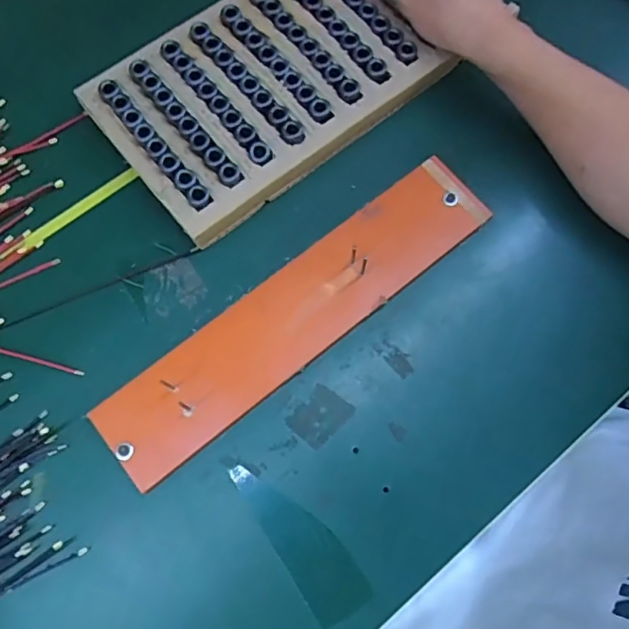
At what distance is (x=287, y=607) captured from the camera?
0.377 meters

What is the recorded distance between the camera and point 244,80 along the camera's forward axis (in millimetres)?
459

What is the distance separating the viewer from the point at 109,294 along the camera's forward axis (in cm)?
43.8

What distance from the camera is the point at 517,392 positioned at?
1.398 feet

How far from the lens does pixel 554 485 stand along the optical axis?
0.384 metres

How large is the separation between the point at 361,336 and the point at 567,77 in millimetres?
255

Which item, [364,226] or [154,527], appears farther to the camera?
[364,226]

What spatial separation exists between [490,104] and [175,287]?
1.019 feet

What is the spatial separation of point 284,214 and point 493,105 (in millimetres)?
205

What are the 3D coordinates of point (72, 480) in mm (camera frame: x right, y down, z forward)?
(-173, 118, 392)

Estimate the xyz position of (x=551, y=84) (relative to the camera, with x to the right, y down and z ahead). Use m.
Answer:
(0.184, -0.178, 0.426)

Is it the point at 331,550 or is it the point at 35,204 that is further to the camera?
the point at 35,204

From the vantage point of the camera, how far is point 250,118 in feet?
1.475

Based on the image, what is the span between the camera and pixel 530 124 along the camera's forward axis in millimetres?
462

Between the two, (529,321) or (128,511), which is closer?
(128,511)

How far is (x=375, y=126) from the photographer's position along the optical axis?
1.572 ft

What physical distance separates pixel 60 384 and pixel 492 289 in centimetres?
34.5

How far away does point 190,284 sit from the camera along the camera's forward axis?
0.441 metres

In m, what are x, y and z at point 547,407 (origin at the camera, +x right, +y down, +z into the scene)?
(0.179, 0.072, 0.423)

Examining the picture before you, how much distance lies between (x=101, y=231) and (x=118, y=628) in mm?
293

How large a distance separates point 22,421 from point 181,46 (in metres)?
0.330
